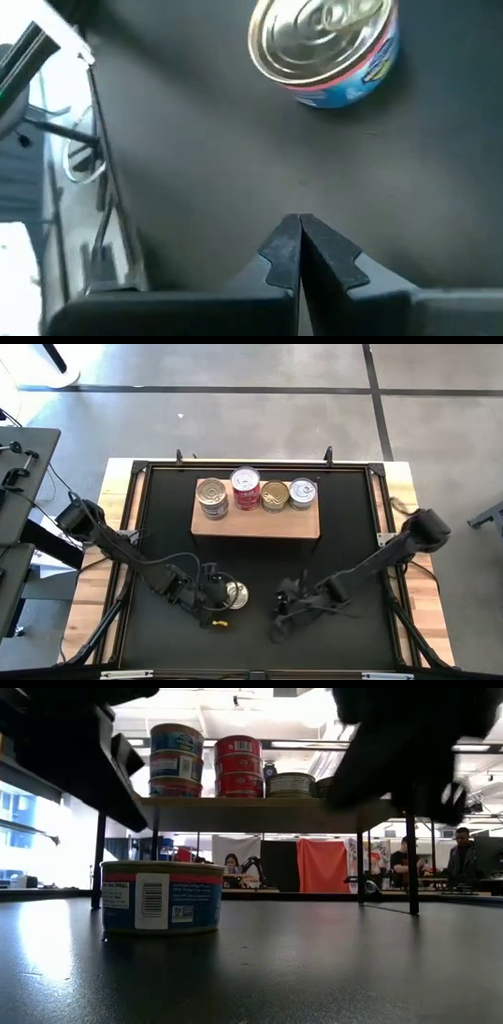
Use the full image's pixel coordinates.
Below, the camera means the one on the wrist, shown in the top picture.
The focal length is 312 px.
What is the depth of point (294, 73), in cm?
17.9
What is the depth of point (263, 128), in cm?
23.7
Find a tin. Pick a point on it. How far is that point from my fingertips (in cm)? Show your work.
Where the fingertips would meet: pixel (301, 225), depth: about 10.9 cm
Tin: pixel (329, 43), depth: about 17.3 cm
Ahead = object depth - fingertip depth = 17.3 - 10.9 = 6.4 cm
Right of the fingertips: about 2.2 cm
Down from the fingertips: about -9.0 cm
Straight-line distance = sqrt(ahead^2 + right^2 + down^2) = sqrt(6.4^2 + 2.2^2 + (-9.0)^2) = 11.3 cm
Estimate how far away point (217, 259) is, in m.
0.228
